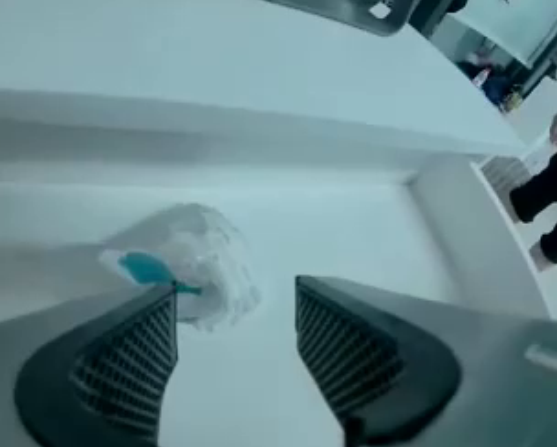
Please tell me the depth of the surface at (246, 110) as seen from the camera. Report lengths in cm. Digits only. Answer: 10
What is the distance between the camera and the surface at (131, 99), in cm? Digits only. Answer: 8
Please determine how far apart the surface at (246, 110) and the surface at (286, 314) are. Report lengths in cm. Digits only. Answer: 16
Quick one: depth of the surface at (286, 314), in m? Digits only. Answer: 0.21
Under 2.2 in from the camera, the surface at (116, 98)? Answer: no
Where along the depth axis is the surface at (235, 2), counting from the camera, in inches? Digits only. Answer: 6
